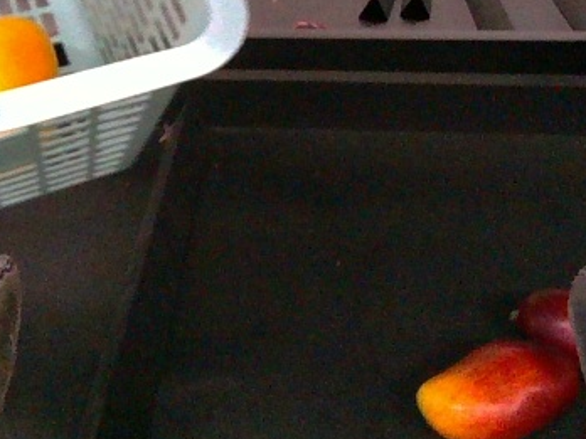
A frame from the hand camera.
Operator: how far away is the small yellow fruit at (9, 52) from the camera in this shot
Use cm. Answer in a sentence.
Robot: The small yellow fruit at (9, 52) sits about 40.0 cm away.
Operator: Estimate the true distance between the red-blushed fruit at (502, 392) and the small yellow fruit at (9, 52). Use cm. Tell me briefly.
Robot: Approximately 40.6 cm.
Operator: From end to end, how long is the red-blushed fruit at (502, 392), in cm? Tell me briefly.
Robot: Approximately 11.4 cm.
